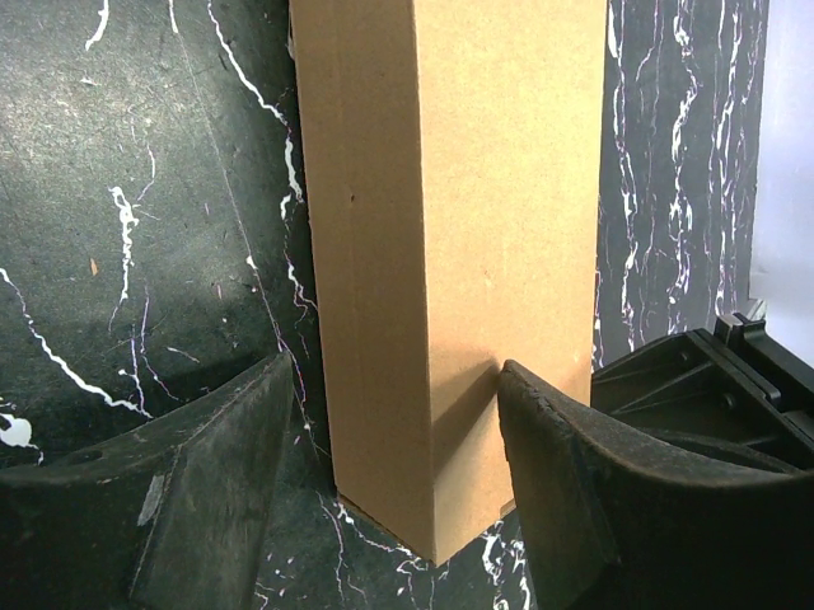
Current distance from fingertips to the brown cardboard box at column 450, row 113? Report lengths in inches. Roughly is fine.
Distance is 3 in.
